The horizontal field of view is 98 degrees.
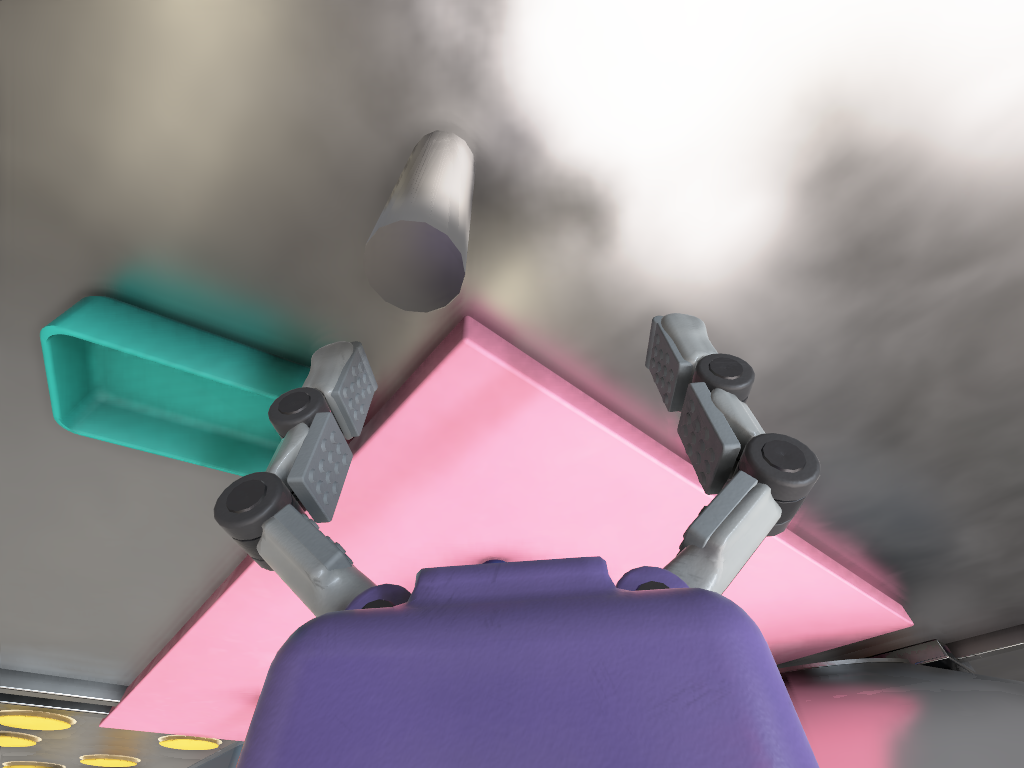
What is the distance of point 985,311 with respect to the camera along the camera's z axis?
0.184 metres

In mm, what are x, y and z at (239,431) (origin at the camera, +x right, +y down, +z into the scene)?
(-131, 23, 211)

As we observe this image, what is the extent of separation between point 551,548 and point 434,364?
153 millimetres

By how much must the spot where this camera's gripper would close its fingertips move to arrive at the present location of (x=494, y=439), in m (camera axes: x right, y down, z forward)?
(-0.007, 0.035, 0.071)

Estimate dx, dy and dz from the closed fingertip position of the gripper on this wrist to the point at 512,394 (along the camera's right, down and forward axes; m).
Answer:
(0.001, 0.014, 0.052)

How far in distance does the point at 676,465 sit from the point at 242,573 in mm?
273

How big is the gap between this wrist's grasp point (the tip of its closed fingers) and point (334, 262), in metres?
0.078

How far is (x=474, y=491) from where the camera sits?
22.7 centimetres

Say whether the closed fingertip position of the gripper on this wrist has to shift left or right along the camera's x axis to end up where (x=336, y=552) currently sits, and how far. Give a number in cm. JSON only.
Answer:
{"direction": "left", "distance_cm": 3.0}

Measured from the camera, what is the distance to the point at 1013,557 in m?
0.338

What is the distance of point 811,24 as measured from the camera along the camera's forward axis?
0.119 metres

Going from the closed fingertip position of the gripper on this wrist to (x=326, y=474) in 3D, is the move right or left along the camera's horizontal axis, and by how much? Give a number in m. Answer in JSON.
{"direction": "left", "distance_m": 0.041}

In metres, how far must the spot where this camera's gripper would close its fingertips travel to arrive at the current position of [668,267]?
0.078

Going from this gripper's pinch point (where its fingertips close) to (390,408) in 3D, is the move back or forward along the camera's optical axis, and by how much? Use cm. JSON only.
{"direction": "forward", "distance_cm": 6.5}

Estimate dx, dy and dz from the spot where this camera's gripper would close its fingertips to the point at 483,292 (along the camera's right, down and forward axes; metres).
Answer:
(-0.010, -0.026, 0.041)

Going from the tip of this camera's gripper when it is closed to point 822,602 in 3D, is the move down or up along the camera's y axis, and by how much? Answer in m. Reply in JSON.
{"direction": "down", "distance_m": 0.178}

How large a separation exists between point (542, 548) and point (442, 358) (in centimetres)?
15.4

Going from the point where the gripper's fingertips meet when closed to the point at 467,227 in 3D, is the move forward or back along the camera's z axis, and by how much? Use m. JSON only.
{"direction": "back", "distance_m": 0.029}

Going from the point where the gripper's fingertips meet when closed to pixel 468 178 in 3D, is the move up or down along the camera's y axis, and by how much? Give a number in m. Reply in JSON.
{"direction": "up", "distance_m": 0.045}

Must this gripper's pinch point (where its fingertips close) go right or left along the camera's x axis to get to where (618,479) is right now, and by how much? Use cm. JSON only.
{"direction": "right", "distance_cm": 5.5}
